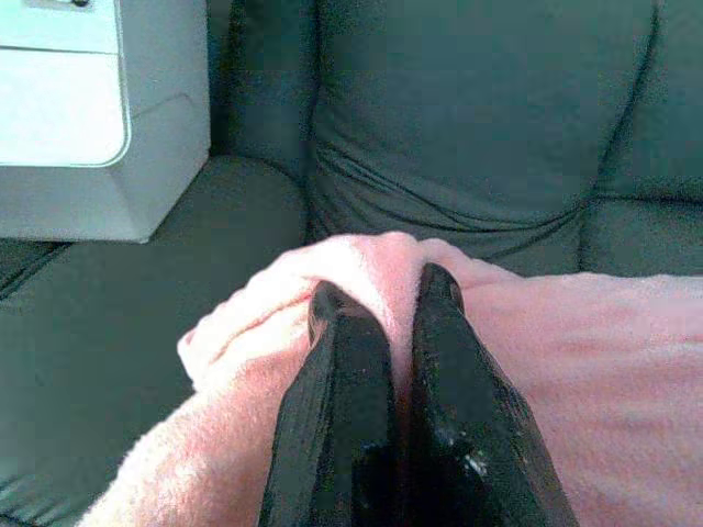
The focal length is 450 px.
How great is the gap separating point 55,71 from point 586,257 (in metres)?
0.810

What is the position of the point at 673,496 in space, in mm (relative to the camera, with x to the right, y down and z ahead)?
(52, 38, 74)

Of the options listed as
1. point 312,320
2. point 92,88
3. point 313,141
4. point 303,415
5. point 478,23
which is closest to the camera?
point 303,415

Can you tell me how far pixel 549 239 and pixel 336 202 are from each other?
0.369 metres

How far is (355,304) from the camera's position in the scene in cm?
8.4

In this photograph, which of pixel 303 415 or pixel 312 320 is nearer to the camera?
pixel 303 415

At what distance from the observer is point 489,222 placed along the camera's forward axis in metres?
0.727

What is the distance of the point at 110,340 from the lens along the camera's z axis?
0.350m

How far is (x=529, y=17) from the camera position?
2.140ft

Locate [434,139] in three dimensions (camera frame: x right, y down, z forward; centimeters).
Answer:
(12.1, -19.0, 68.7)

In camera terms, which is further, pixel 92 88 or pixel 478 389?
pixel 92 88

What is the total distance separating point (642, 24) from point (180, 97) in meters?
0.698

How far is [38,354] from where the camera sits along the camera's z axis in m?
0.323

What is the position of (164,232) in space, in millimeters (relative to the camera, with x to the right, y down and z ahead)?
(-211, -35, 493)

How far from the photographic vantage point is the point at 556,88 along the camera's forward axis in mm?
681

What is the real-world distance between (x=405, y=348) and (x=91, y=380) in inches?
12.82

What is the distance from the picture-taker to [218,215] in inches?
22.28

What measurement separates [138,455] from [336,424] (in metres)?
0.042

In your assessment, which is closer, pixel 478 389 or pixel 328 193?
pixel 478 389

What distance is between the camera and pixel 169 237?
489 millimetres

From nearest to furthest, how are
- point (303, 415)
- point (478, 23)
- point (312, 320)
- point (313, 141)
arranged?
point (303, 415)
point (312, 320)
point (478, 23)
point (313, 141)

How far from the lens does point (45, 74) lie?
31.4 cm
